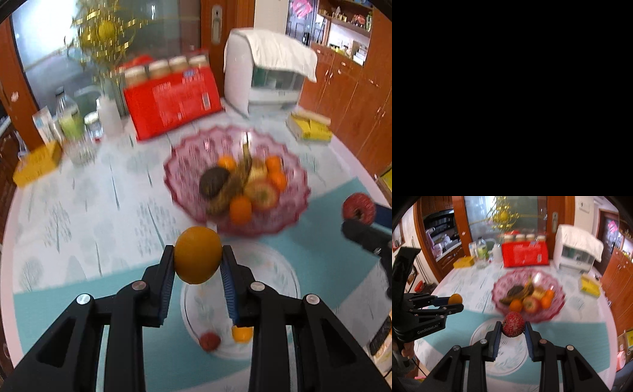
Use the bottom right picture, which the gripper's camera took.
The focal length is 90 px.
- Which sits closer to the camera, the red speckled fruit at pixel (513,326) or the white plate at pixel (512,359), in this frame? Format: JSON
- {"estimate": "red speckled fruit"}
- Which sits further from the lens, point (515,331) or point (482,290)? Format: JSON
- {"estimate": "point (482,290)"}
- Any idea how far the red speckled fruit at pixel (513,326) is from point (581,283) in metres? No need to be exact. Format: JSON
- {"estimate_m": 0.48}
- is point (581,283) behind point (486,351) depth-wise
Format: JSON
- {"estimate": true}
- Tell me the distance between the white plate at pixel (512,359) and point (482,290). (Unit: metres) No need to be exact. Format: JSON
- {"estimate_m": 0.34}
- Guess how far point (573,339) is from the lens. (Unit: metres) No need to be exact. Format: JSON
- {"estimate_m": 0.26}
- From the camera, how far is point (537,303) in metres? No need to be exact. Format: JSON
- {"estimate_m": 0.29}
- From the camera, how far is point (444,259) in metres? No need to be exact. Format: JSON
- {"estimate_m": 1.11}
